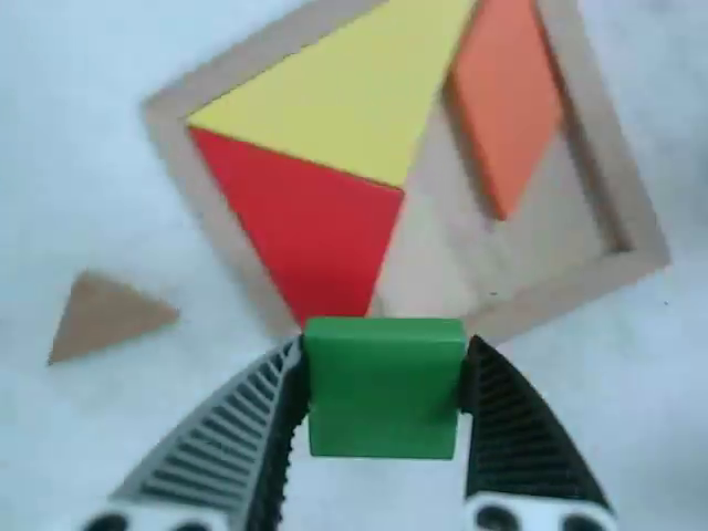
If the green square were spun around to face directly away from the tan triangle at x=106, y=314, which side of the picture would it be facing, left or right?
right
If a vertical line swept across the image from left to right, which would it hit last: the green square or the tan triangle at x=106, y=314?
the green square
